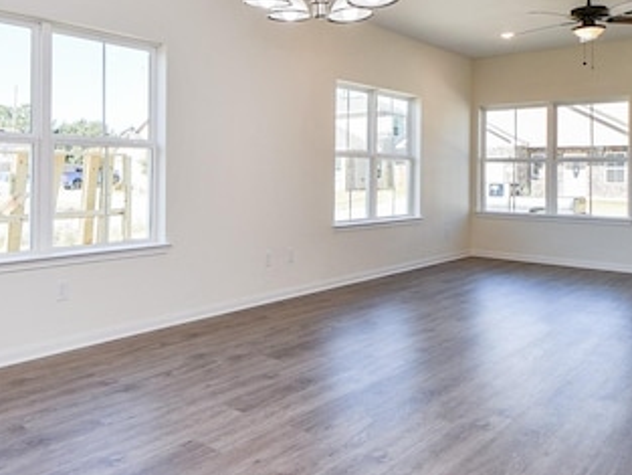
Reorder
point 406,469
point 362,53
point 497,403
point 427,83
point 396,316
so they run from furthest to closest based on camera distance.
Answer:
point 427,83
point 362,53
point 396,316
point 497,403
point 406,469

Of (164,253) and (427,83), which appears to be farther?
(427,83)

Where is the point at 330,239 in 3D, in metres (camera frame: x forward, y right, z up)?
(6.24, 0.12, 0.00)

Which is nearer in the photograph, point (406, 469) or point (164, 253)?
point (406, 469)

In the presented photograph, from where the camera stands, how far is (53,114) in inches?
147

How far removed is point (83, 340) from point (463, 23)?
522 cm

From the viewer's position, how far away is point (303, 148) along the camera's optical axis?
5769mm

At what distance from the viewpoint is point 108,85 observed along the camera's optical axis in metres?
4.09

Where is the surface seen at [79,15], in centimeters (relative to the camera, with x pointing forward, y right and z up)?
(372, -164, 154)

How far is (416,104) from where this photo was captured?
24.9ft

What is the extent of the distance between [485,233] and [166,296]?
5697 mm

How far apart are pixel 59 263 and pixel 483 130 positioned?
6816 millimetres

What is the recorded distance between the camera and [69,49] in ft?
12.6

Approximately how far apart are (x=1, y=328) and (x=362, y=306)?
3.12m

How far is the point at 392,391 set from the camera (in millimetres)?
3542

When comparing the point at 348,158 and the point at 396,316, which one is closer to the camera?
the point at 396,316

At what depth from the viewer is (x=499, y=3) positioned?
19.2 ft

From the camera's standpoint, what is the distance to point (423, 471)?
2.65m

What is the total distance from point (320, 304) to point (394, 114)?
116 inches

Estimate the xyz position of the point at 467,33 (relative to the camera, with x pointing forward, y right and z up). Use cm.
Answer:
(709, 179, 248)

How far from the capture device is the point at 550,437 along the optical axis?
10.1 ft

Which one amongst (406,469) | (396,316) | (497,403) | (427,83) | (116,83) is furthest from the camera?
(427,83)

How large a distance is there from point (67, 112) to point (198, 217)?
54.3 inches
